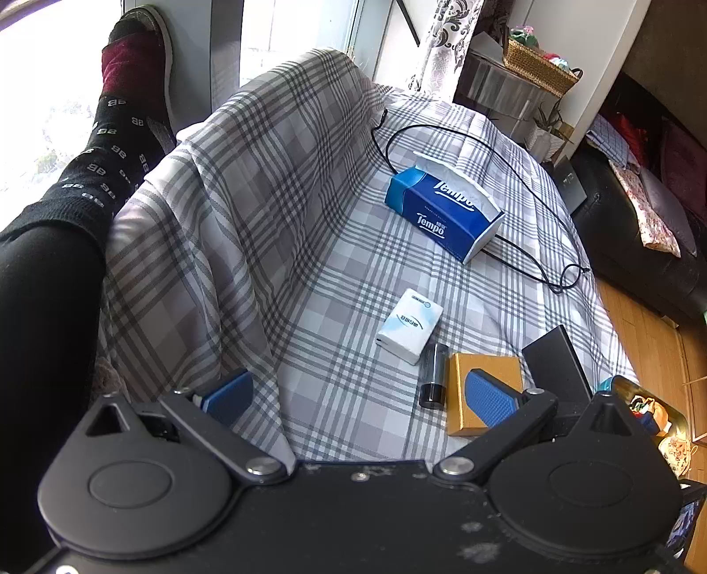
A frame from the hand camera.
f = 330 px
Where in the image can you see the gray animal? I can't spot any gray animal.
